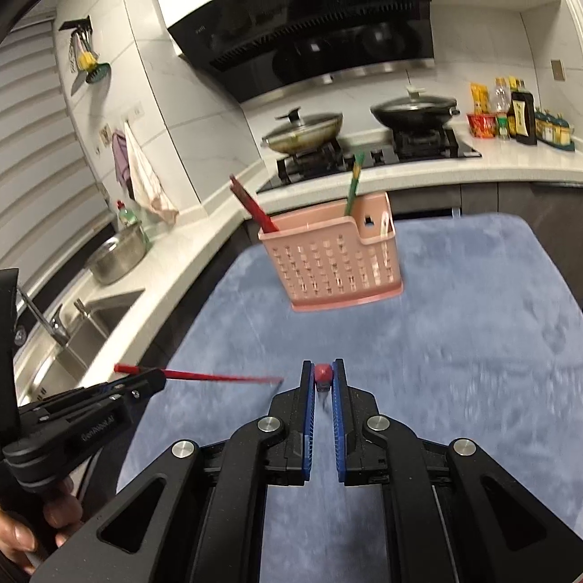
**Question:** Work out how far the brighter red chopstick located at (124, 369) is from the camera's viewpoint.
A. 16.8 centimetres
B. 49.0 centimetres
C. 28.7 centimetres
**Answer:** A.

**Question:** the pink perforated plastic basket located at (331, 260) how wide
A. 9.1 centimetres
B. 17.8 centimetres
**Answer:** B.

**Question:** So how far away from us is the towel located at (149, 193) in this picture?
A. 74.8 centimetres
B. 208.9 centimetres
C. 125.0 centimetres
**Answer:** A.

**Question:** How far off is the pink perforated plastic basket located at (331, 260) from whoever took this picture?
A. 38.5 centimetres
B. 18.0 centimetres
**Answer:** A.

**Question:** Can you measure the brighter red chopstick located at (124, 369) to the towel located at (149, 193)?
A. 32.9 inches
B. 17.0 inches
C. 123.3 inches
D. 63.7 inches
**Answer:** A.

